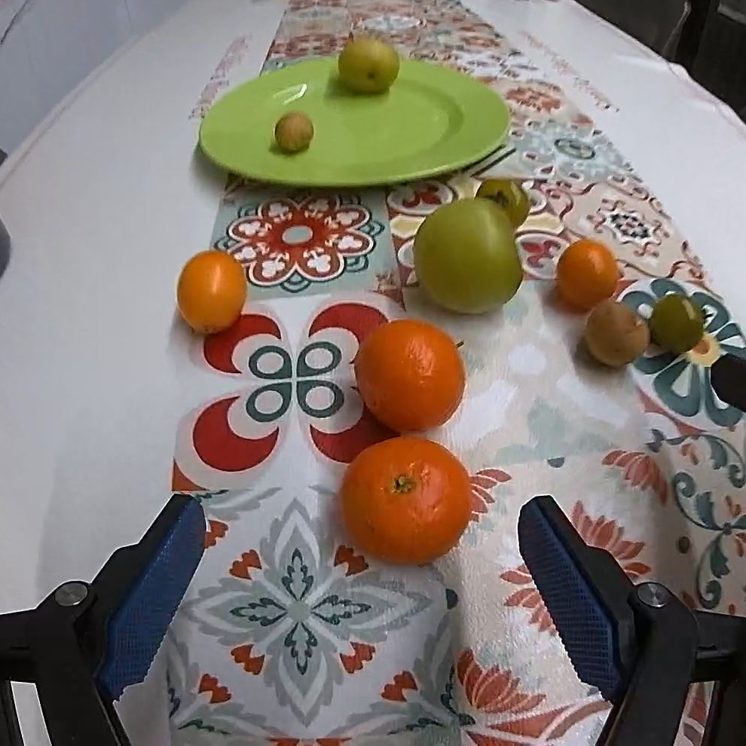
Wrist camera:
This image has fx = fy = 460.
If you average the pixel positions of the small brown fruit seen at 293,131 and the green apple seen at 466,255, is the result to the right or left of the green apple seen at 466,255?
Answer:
Left
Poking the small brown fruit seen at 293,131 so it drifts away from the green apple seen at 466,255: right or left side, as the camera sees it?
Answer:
Right
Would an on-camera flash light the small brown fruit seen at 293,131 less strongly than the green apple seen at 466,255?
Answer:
Yes
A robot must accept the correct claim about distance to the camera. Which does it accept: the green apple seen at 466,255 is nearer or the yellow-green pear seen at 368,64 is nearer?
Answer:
The green apple is nearer
